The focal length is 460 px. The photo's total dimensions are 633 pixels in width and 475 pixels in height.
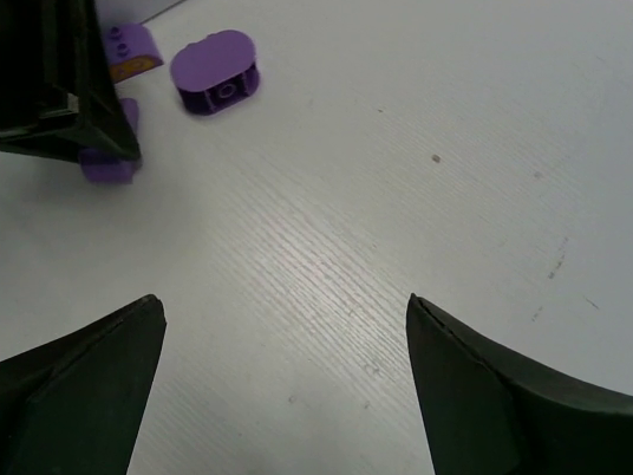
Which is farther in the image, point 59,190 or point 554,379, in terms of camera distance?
point 59,190

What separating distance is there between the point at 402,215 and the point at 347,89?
10.9 centimetres

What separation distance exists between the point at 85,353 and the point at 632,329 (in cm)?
33.7

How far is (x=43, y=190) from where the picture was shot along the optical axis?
332 mm

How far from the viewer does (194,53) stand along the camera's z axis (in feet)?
1.083

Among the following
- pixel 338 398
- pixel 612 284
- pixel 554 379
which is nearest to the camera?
pixel 554 379

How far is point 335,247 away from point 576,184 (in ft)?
0.593

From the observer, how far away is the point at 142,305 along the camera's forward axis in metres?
0.132

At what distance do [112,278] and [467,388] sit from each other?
0.276 m

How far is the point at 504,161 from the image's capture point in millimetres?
342

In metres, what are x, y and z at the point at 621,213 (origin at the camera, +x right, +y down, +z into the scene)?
(0.216, -0.017, 0.332)

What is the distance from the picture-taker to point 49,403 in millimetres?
81

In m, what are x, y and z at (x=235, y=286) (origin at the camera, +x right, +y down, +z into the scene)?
(-0.055, 0.033, 0.313)

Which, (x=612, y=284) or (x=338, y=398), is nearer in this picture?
(x=338, y=398)

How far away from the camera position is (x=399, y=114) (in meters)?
0.353

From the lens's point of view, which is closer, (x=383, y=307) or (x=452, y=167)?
(x=383, y=307)

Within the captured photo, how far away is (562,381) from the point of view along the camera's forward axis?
0.083 meters

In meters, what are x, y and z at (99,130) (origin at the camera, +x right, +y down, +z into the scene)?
(-0.124, -0.061, 0.263)

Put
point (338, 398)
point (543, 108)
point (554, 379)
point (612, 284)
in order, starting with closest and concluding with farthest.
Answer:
1. point (554, 379)
2. point (338, 398)
3. point (612, 284)
4. point (543, 108)

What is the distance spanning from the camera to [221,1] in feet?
1.253

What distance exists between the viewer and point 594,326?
308mm

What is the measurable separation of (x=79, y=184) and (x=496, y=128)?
0.311m

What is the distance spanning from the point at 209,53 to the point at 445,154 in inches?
7.26
